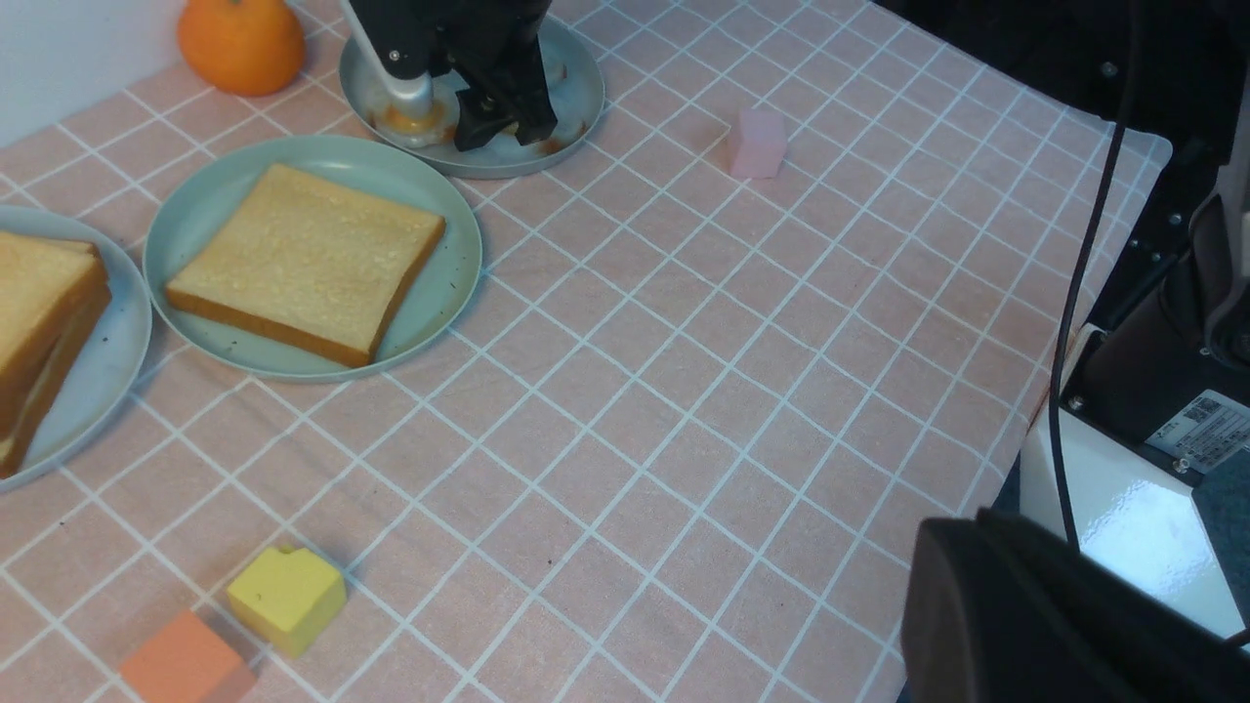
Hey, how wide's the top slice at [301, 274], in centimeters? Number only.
11.5

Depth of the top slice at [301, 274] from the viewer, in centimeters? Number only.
52.2

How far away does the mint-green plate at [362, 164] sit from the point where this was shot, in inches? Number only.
24.2

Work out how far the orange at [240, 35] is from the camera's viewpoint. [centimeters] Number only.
60.6

